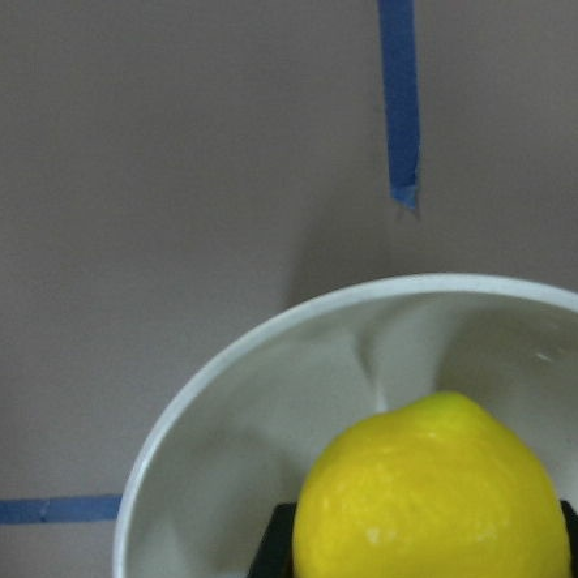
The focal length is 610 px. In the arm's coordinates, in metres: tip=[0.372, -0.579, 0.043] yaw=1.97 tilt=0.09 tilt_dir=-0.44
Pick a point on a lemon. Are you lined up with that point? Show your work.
Lemon: pixel (429, 522)
Going straight down, the gripper lands at: (421, 462)
Gap right in the picture ≈ 0.003 m
Gap up in the picture ≈ 0.022 m (measured in the arm's xy plane; from this camera angle, the point appears below the landing spot)
Picture right, in the arm's axes = (cos(yaw), sin(yaw)) = (cos(1.97), sin(1.97)) = (-0.389, 0.921)
Picture up, in the arm's axes = (-sin(yaw), cos(yaw)) = (-0.921, -0.389)
Move = gap right × picture right + gap up × picture up = 0.003 × (-0.389, 0.921) + 0.022 × (-0.921, -0.389) = (-0.021, -0.006) m
Target = tip + move = (0.372, -0.579) + (-0.021, -0.006) = (0.351, -0.585) m
Length of the move = √((-0.021)² + (-0.006)²) = 0.022 m
Lined up (within 0.02 m)? 0.022 ≥ 0.02, so no
